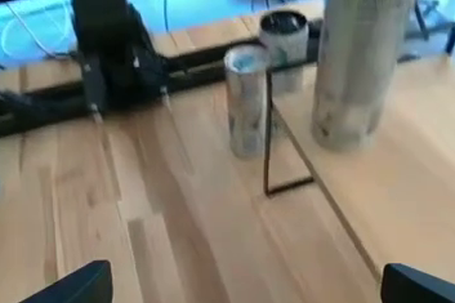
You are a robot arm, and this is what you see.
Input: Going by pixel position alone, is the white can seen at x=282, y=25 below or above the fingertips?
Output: above
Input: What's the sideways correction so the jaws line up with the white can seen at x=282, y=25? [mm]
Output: right 62 mm
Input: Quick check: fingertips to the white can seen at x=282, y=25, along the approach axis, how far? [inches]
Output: 16.7 in
